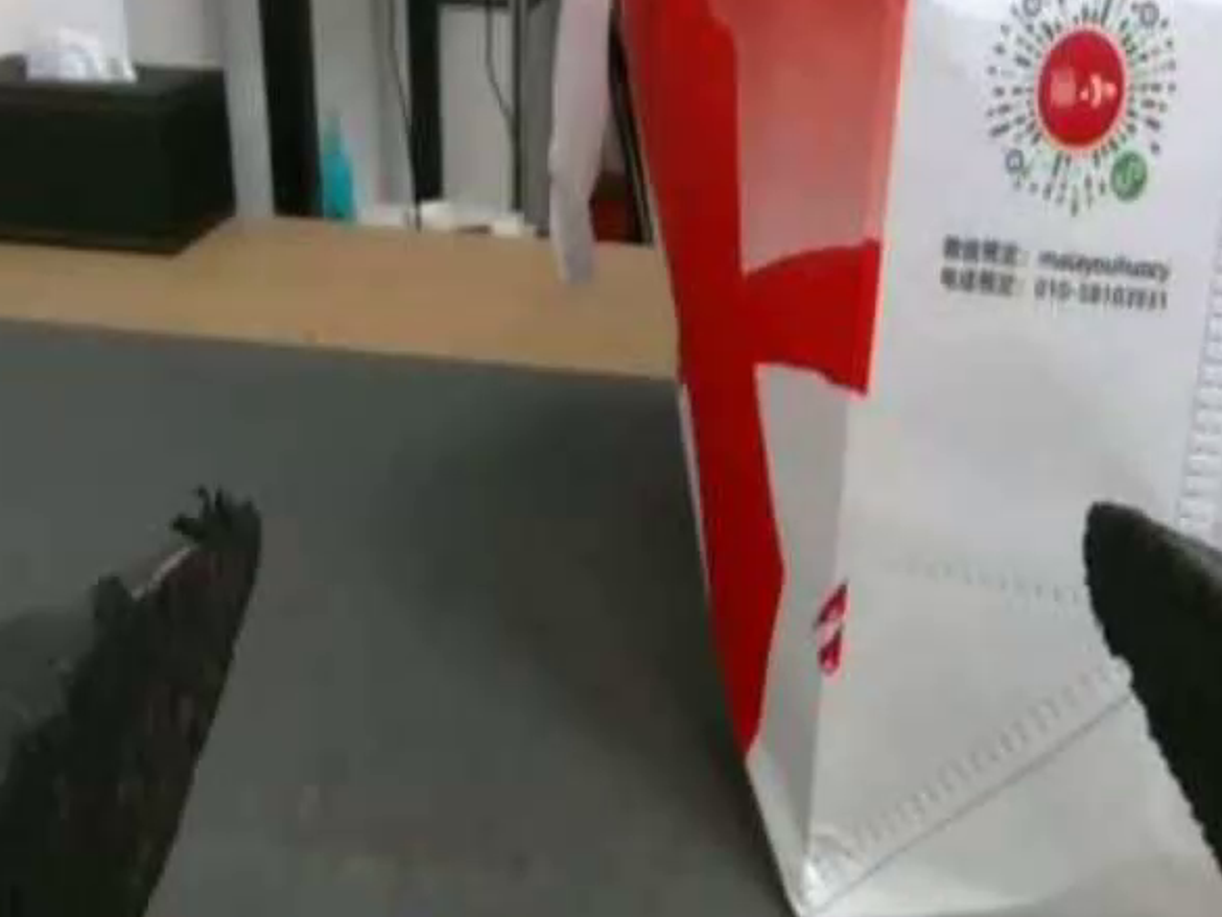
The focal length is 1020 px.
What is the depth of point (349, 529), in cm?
49.6
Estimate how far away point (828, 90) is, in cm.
26.8
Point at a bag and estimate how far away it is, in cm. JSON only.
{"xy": [1124, 140], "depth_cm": 25.3}
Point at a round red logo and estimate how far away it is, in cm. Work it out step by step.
Location: (1083, 72)
Edge pixels: (1037, 88), (1126, 88)
Apparent span = 1126 - 1037 = 89 px
Actual span: about 2.2 cm
Distance from the camera = focal length * actual span / apparent span = 1020 * 2.2 / 89 = 25.2 cm
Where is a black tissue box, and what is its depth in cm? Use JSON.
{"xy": [38, 161], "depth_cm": 78.4}
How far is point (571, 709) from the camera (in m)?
0.40
